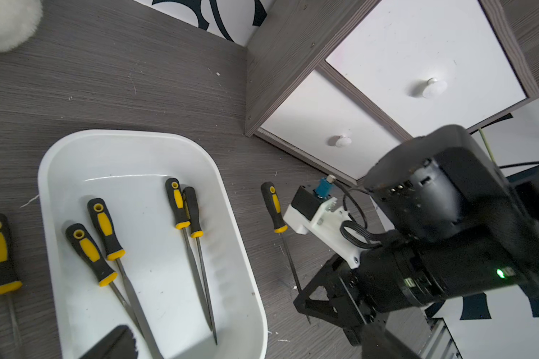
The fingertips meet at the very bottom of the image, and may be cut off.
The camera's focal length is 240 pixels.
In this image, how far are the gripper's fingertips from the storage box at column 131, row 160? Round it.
23 centimeters from the fingertips.
